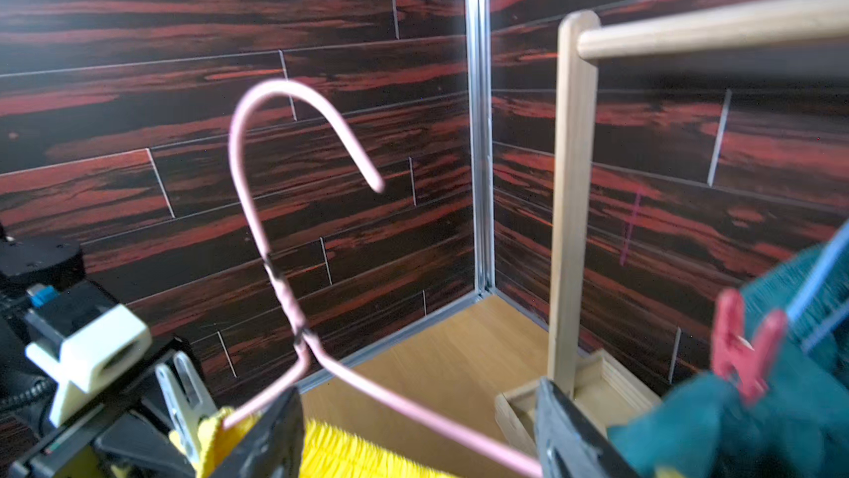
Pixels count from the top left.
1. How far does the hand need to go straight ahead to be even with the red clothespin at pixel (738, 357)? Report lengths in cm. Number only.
5.5
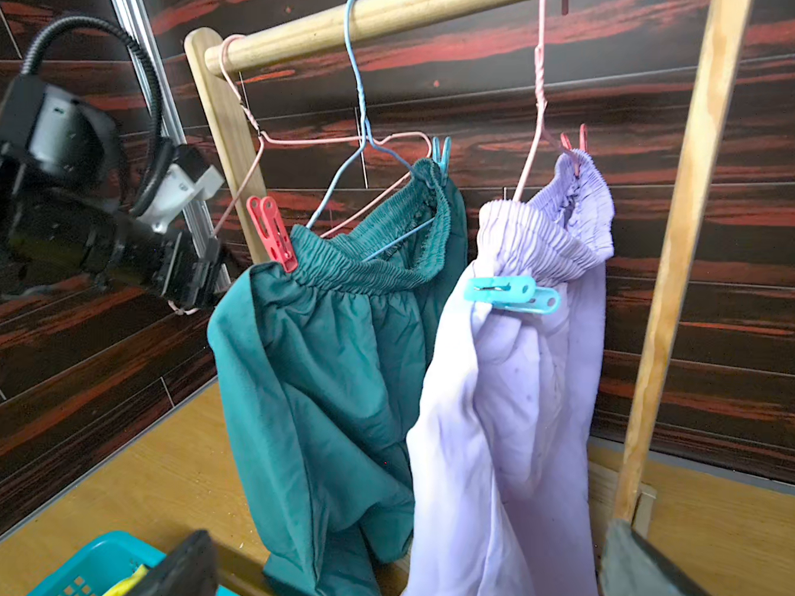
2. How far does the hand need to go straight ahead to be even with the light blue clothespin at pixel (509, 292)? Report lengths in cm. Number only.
12.4
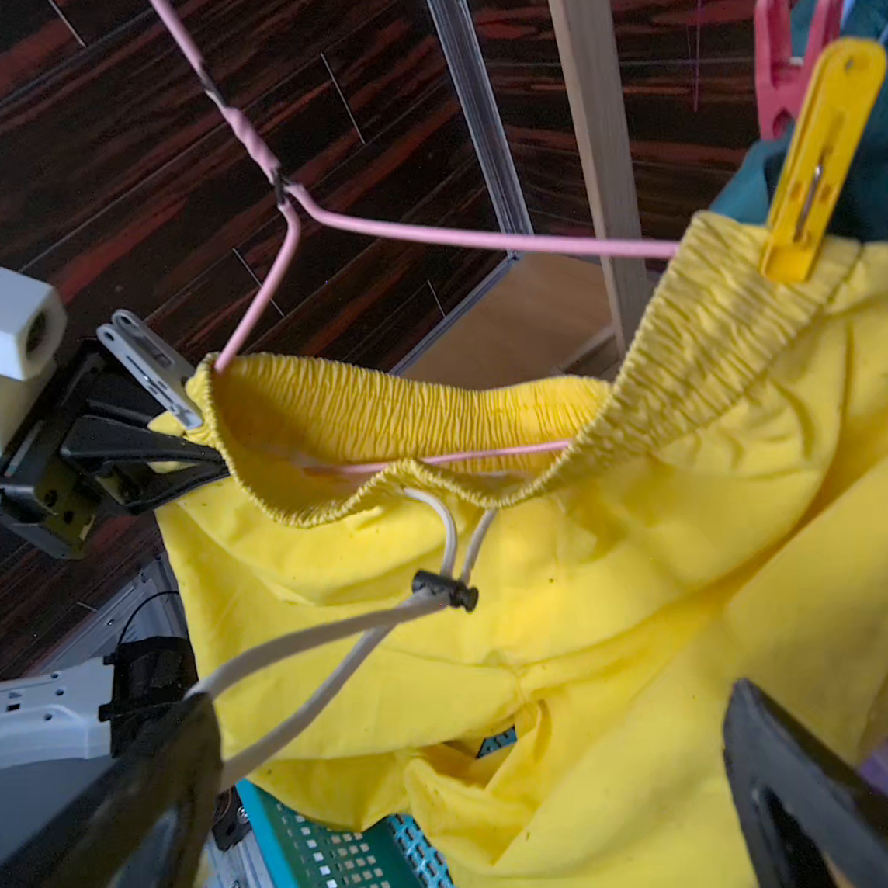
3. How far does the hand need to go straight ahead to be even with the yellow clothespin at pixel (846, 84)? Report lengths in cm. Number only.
9.4
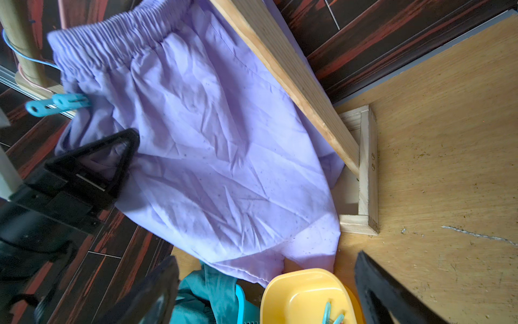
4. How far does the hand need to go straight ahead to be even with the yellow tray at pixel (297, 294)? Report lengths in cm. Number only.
13.9
